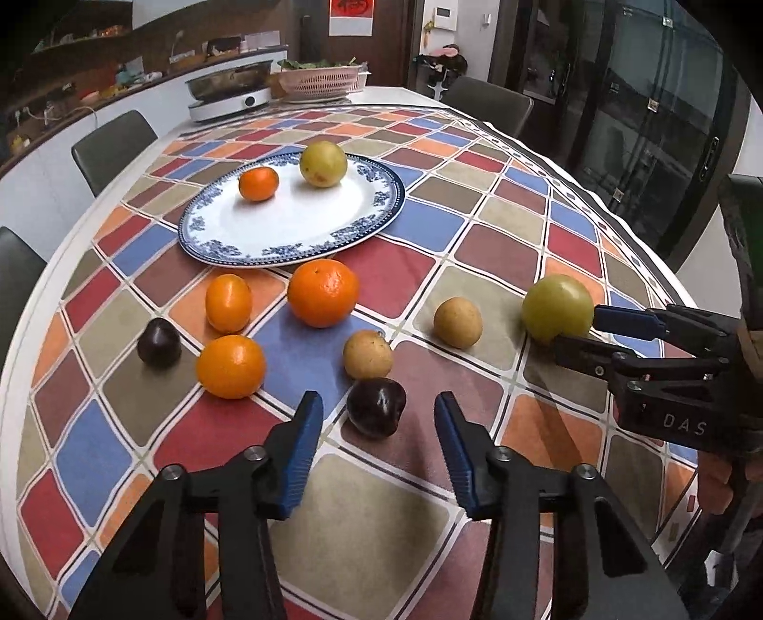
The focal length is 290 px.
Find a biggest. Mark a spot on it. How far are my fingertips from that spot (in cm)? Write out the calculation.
Where the fingertips would meet: at (377, 400), depth ~ 13.1 cm
Biggest: at (323, 292), depth ~ 14.8 cm
Forward = object depth - fingertip depth = 14.8 - 13.1 = 1.7 cm
Right of the fingertips ~ -2.8 cm
Down from the fingertips ~ -5.1 cm
Total distance = sqrt(forward**2 + right**2 + down**2) = sqrt(1.7**2 + (-2.8)**2 + (-5.1)**2) = 6.1 cm
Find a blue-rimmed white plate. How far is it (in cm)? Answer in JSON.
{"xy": [248, 238], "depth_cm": 21.3}
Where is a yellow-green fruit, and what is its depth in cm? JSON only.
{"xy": [323, 163], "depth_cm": 24.0}
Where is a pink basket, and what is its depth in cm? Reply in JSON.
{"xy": [319, 80], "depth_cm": 53.3}
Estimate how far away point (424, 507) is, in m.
0.113
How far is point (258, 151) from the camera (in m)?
0.355
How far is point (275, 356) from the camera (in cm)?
15.6
